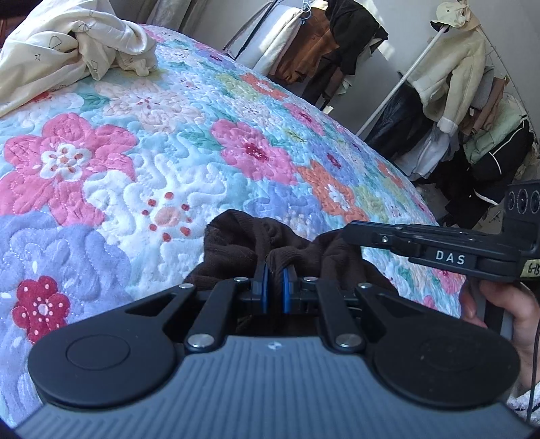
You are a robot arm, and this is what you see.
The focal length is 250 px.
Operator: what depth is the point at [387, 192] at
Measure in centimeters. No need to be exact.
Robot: 70 centimeters.
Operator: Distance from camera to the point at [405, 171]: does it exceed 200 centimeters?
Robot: Nope.
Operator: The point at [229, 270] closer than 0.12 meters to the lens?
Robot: Nope.
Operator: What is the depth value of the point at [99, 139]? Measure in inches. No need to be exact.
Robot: 9 inches.
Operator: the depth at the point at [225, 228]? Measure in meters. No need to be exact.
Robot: 0.23 meters.
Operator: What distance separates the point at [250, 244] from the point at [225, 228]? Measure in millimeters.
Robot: 29 millimeters.
